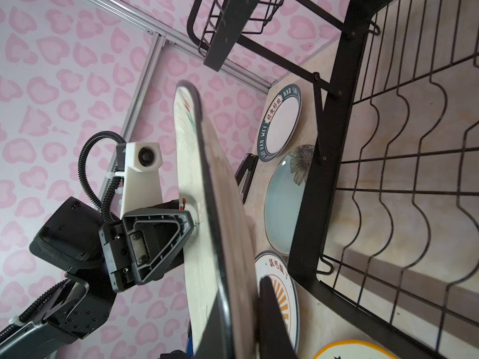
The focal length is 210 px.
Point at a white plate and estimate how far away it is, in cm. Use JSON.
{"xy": [271, 267], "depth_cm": 41.9}
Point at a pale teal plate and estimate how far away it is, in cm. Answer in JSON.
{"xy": [288, 181], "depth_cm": 47.0}
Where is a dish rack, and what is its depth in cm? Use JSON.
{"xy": [419, 251], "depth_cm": 21.1}
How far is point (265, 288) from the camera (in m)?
0.076
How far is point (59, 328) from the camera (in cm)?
27.4
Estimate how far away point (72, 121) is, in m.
0.630
